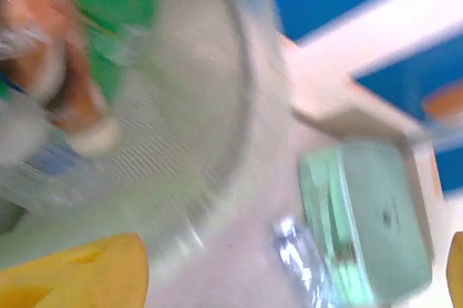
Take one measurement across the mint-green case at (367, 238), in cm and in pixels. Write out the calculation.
Real span ≈ 24.1 cm
Opposite edges: (342, 144), (385, 305)
Span in pixels = sqrt((385 - 342)^2 + (305 - 144)^2) = 167 px
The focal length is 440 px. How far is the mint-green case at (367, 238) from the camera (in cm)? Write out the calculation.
Depth = focal length * real span / span in pixels = 440 * 24.1 / 167 = 63.5 cm
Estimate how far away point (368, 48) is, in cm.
64.0
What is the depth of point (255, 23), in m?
0.28
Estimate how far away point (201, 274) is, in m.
0.52
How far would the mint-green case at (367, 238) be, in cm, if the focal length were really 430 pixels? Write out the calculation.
Depth = focal length * real span / span in pixels = 430 * 24.1 / 167 = 62.1 cm
